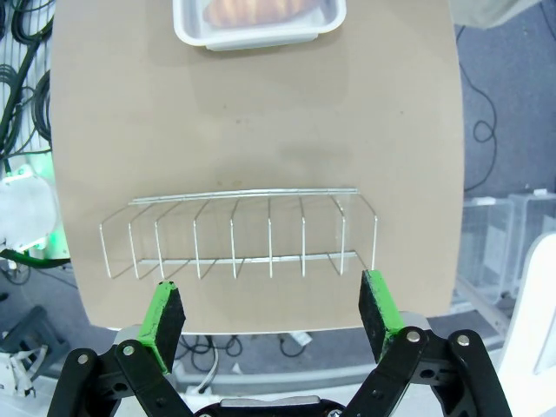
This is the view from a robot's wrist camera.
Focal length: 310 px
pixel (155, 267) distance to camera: 42.4 centimeters
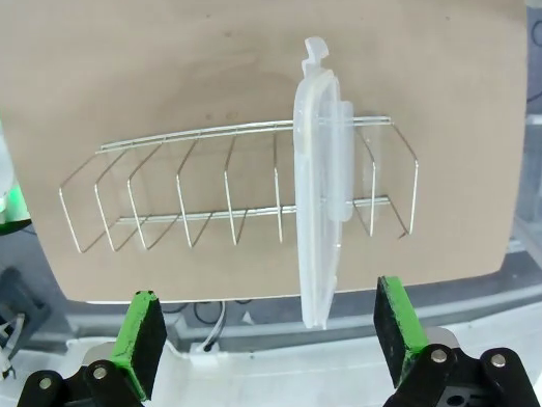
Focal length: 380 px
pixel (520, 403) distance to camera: 6.9 centimeters
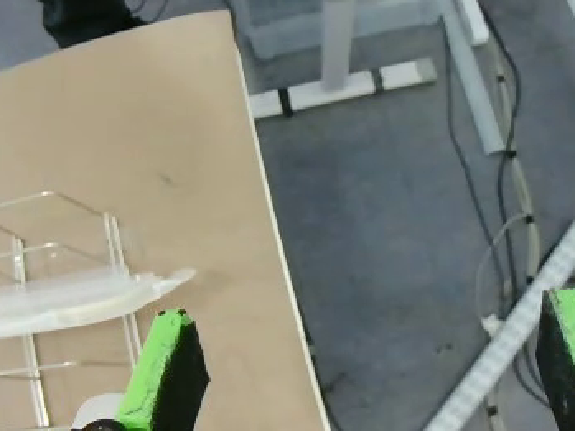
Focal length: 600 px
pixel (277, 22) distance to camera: 138.8 centimeters
